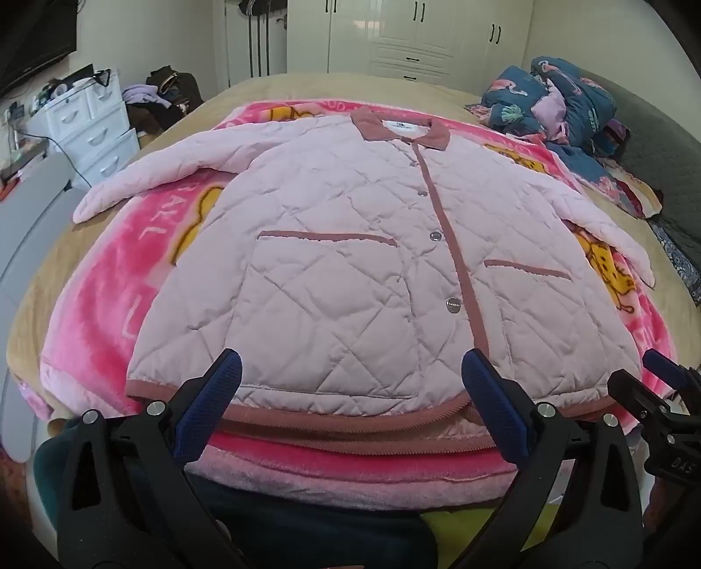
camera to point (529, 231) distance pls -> It's 33.3 cm away.
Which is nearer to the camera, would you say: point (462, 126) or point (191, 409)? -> The nearer one is point (191, 409).
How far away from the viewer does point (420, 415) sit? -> I'd estimate 17.4 cm.
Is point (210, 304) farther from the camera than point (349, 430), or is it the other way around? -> The farther one is point (210, 304).
